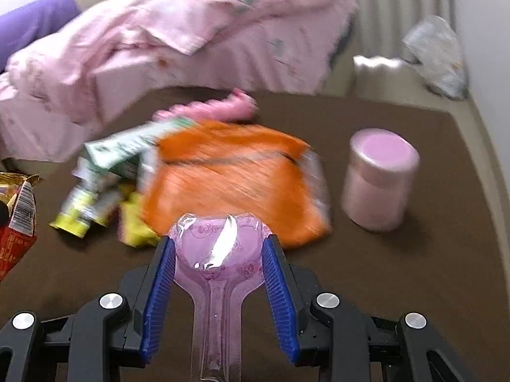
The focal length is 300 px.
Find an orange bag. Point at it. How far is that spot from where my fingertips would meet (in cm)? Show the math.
Where the fingertips would meet: pixel (220, 253), depth ≈ 12.9 cm
Orange bag: pixel (216, 169), depth ≈ 25.4 cm
Forward = object depth − fingertip depth = 25.4 − 12.9 = 12.5 cm
Right of the fingertips ≈ -0.2 cm
Down from the fingertips ≈ -3.8 cm
Straight-line distance = √(forward² + right² + down²) = √(12.5² + (-0.2)² + (-3.8)²) = 13.1 cm
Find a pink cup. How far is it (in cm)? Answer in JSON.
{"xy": [382, 162], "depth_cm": 19.1}
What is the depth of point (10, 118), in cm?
124.3
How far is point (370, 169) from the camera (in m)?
0.197
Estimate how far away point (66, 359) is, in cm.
6.2
